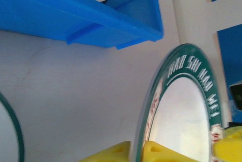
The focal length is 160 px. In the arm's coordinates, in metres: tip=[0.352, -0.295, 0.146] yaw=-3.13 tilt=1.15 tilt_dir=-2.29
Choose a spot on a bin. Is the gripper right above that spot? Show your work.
Bin: pixel (82, 14)
Spot straight below the gripper: (31, 146)
Offset right in the picture ~ -0.021 m, ignoring height (the point only appears right of the landing spot because of the viewpoint)
Offset up in the picture ~ 0.097 m
Picture right, in the arm's axes = (cos(yaw), sin(yaw)) = (cos(-3.13), sin(-3.13)) = (-1.000, -0.012)
Picture up, in the arm's axes = (-sin(yaw), cos(yaw)) = (0.012, -1.000)
Move = offset right * picture right + offset up * picture up = -0.021 * (-1.000, -0.012) + 0.097 * (0.012, -1.000) = (0.022, -0.097) m
Goal = tip + move = (0.352, -0.295) + (0.022, -0.097) = (0.374, -0.392) m
Distance to move = sqrt(0.022**2 + (-0.097)**2) = 0.099 m
Lined up (within 0.02 m)? 0.099 >= 0.02, so no
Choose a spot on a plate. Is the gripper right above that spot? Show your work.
Plate: pixel (186, 110)
Spot straight below the gripper: (31, 146)
Offset right in the picture ~ 0.089 m
Offset up in the picture ~ 0.035 m
Picture right, in the arm's axes = (cos(yaw), sin(yaw)) = (cos(-3.13), sin(-3.13)) = (-1.000, -0.012)
Picture up, in the arm's axes = (-sin(yaw), cos(yaw)) = (0.012, -1.000)
Move = offset right * picture right + offset up * picture up = 0.089 * (-1.000, -0.012) + 0.035 * (0.012, -1.000) = (-0.089, -0.036) m
Goal = tip + move = (0.352, -0.295) + (-0.089, -0.036) = (0.263, -0.331) m
Distance to move = sqrt((-0.089)**2 + (-0.036)**2) = 0.096 m
Lined up (within 0.02 m)? 0.096 >= 0.02, so no
